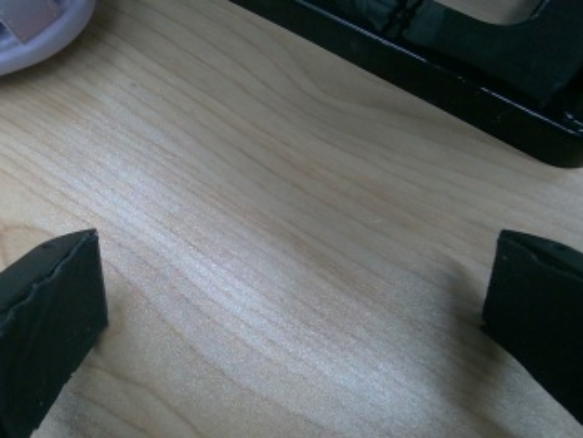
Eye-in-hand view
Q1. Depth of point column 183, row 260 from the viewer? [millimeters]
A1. Depth: 100 millimeters.

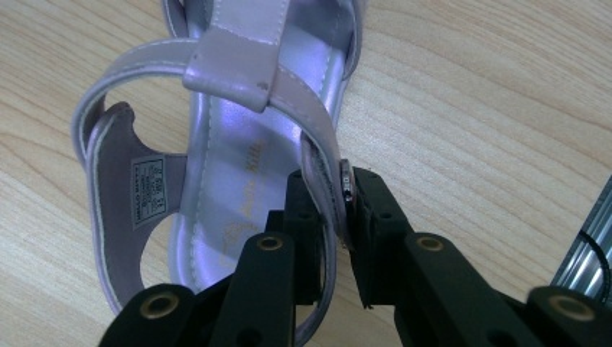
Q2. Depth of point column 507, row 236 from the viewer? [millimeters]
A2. Depth: 128 millimeters.

